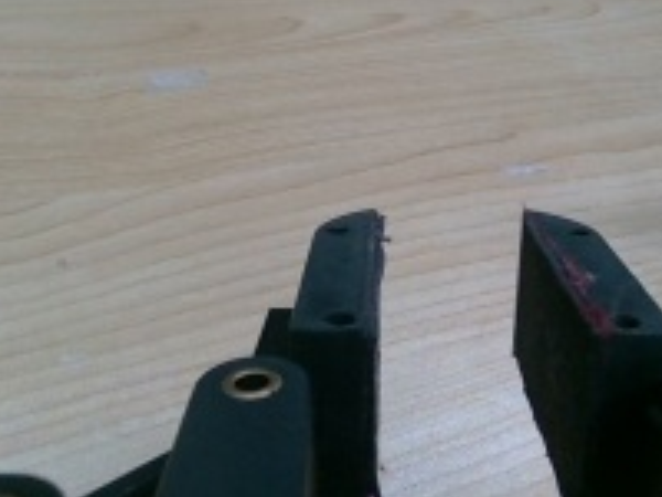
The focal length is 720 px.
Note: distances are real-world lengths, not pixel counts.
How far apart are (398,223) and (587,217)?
6.6cm

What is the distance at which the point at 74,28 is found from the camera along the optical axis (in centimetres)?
27.2

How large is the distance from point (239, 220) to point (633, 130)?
16.4 cm

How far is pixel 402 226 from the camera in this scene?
215 mm

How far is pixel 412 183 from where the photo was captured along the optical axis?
9.09 inches

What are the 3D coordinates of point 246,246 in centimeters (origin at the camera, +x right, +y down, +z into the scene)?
(-2.3, -0.1, 20.1)

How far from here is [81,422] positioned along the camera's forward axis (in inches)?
6.16

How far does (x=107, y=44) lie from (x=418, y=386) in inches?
6.88

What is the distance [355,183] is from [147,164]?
6.4 cm

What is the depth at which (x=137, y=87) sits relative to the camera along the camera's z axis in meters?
0.249

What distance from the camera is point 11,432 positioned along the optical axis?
153 millimetres

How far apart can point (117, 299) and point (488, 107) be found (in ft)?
0.521

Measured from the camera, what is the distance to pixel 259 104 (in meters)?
0.251

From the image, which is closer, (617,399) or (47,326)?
(617,399)

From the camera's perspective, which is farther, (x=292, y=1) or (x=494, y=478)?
(x=292, y=1)

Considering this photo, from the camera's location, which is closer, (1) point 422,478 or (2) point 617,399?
(2) point 617,399

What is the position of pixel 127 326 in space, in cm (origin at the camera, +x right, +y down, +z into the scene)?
(-4.8, 1.8, 17.6)

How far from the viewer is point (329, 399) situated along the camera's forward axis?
78 mm

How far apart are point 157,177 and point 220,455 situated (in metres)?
0.165

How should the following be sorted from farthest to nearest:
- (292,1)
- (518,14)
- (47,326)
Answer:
1. (518,14)
2. (292,1)
3. (47,326)

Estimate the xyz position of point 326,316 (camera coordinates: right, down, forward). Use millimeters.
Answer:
(0, 7, 78)

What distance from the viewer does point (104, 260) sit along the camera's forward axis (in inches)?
7.50

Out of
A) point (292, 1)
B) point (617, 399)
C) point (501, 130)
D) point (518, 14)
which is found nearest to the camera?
point (617, 399)
